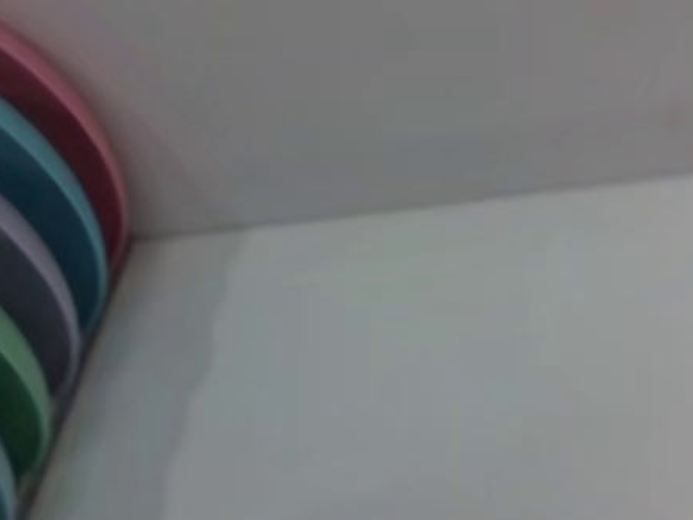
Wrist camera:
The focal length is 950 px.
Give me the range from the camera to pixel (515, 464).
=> Maybe 32.6 centimetres.
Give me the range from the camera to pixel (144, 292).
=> Maybe 47.4 centimetres.
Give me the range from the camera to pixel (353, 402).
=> Maybe 37.5 centimetres.
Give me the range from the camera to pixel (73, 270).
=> Maybe 40.2 centimetres.
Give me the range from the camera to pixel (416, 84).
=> Maybe 37.5 centimetres.
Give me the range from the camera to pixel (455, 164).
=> Maybe 40.4 centimetres.
